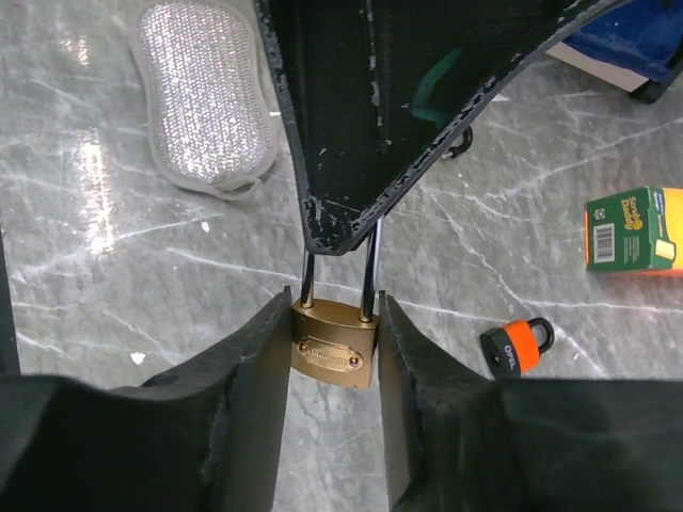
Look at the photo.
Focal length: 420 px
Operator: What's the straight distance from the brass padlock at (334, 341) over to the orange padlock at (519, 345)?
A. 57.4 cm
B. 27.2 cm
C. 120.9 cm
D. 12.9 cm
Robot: B
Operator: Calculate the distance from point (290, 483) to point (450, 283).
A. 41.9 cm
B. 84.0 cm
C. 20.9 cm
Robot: C
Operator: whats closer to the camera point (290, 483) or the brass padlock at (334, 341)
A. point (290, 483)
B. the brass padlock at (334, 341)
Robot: B
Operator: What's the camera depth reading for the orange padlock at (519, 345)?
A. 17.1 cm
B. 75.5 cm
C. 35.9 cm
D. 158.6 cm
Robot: C
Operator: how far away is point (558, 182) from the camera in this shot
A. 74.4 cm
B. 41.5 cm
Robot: B
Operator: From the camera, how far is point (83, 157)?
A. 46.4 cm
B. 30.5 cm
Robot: B
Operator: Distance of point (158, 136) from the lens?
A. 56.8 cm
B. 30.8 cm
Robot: B
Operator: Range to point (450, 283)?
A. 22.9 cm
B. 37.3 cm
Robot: B
